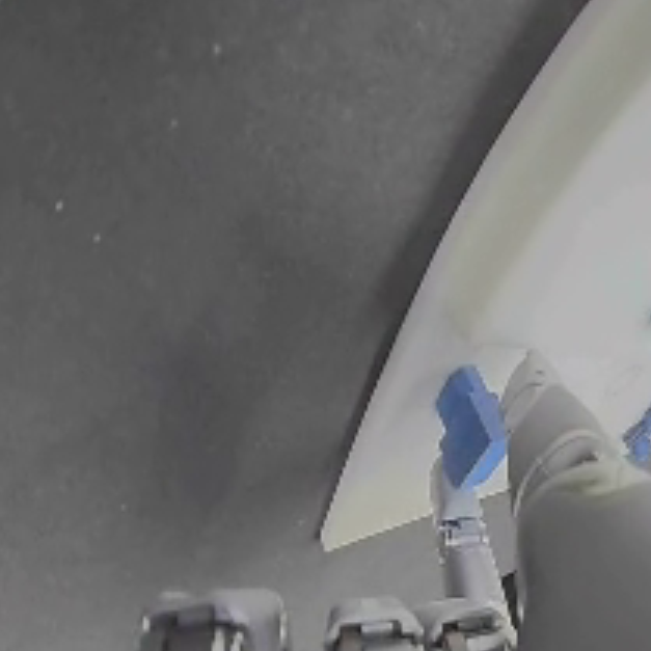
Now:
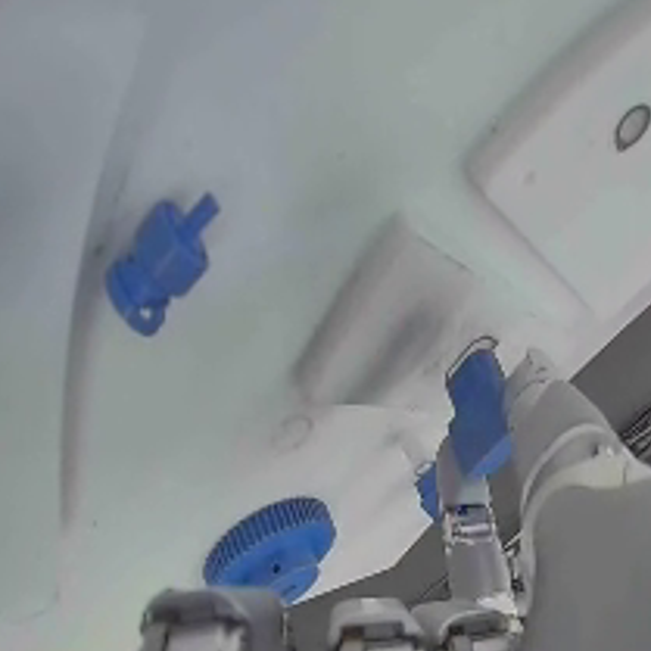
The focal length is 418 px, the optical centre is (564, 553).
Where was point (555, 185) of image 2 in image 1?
out of view
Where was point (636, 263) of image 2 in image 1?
out of view
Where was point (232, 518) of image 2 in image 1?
out of view
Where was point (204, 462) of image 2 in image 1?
out of view
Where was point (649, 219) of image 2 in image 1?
out of view
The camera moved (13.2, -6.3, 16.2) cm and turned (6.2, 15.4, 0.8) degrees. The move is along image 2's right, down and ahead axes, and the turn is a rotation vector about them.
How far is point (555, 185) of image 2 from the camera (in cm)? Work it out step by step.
Match in image 1: out of view, so can't triangulate
Estimated depth ~ 9.9 cm
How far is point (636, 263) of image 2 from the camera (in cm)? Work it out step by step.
Match in image 1: out of view, so can't triangulate
Estimated depth ~ 16.1 cm
